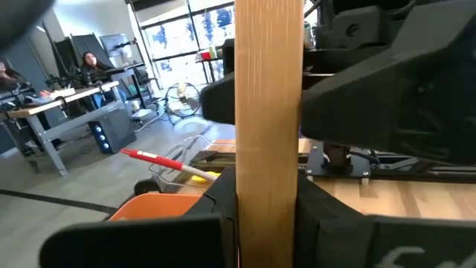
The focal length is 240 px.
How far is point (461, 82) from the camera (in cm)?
8.2
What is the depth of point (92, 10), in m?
4.145
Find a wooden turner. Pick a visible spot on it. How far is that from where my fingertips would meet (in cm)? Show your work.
Where the fingertips would meet: at (261, 178), depth ≈ 11.0 cm
Wooden turner: at (268, 112), depth ≈ 7.4 cm
Ahead = object depth - fingertip depth = 7.4 - 11.0 = -3.6 cm
Right of the fingertips ≈ -0.1 cm
Down from the fingertips ≈ -2.7 cm
Total distance = √(ahead² + right² + down²) = √((-3.6)² + (-0.1)² + (-2.7)²) = 4.5 cm
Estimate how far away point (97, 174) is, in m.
2.788
